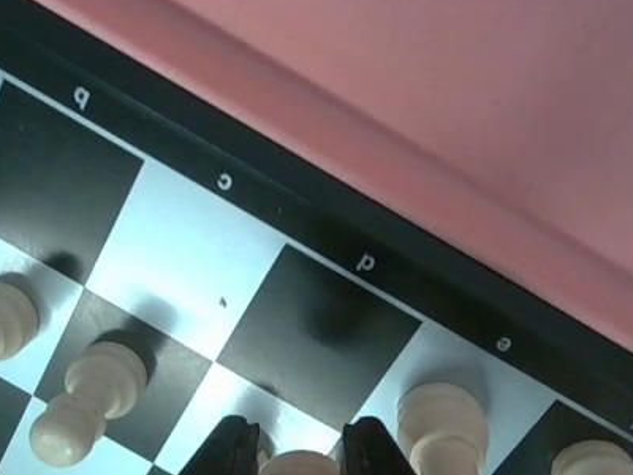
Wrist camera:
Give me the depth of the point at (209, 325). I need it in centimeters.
about 12.9 centimeters
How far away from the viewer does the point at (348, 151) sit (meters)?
about 0.120 meters
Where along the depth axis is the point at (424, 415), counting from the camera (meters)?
about 0.123 meters
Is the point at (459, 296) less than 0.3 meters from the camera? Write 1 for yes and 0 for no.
1
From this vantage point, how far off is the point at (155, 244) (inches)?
about 4.9 inches
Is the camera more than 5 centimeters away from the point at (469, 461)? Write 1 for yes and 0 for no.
1
